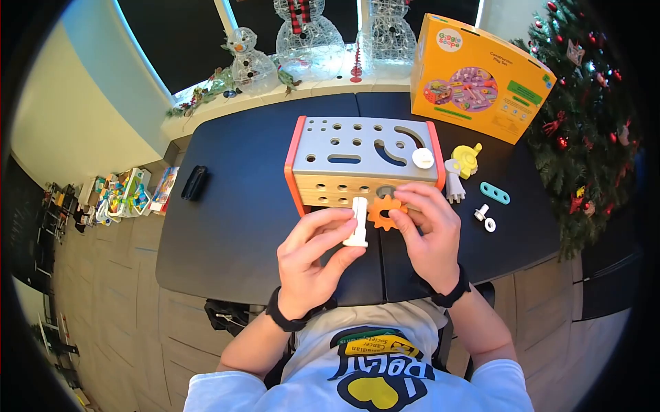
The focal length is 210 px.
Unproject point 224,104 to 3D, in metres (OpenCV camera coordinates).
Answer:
(-0.780, -0.735, 1.349)

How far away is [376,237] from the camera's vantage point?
0.417 metres

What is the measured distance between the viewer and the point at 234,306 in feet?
2.234

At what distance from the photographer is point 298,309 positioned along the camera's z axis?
236 millimetres

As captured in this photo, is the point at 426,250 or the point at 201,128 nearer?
the point at 426,250

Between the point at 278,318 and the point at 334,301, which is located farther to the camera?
the point at 334,301

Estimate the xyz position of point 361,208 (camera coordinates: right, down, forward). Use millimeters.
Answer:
(39, 8, 235)

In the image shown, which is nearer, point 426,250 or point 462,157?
point 426,250

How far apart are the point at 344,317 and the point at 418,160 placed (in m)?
0.366

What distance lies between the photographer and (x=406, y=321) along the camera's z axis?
406 mm

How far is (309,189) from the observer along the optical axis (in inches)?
14.13

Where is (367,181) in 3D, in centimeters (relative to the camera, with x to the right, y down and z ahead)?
(6.4, -3.1, 32.7)

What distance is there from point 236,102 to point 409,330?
5.305 feet

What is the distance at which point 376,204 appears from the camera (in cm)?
27.0

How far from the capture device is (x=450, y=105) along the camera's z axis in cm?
48.2

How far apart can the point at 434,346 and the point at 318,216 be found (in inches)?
18.95

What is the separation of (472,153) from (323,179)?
1.312 ft

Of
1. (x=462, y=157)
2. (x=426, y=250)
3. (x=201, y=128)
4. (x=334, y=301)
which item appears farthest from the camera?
(x=201, y=128)

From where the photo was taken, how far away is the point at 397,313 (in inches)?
16.51

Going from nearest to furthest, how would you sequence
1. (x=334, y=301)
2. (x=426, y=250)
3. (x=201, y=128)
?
(x=426, y=250)
(x=334, y=301)
(x=201, y=128)

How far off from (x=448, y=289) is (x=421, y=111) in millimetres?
506

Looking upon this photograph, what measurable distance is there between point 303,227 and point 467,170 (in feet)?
1.417

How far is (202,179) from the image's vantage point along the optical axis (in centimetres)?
54.0
